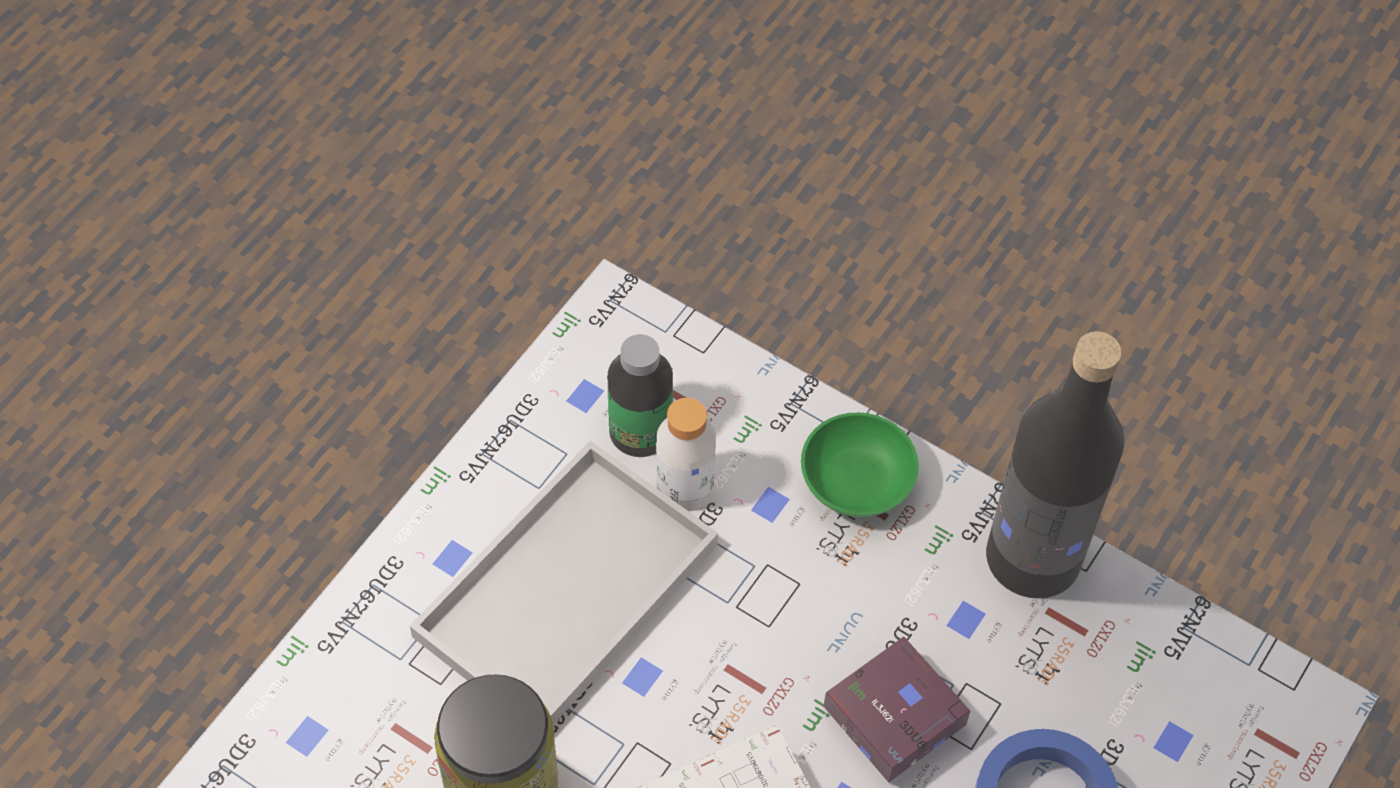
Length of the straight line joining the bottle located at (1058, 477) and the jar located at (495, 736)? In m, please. The actual distance between the bottle located at (1058, 477) and the jar located at (495, 736) is close to 0.44 m.
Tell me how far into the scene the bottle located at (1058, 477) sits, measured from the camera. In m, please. The camera is separated from the bottle located at (1058, 477) by 1.59 m.
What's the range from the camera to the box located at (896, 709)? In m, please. From the lens, the box located at (896, 709) is about 1.67 m away.
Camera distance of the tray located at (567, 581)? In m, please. From where the picture was taken, the tray located at (567, 581) is about 1.74 m away.
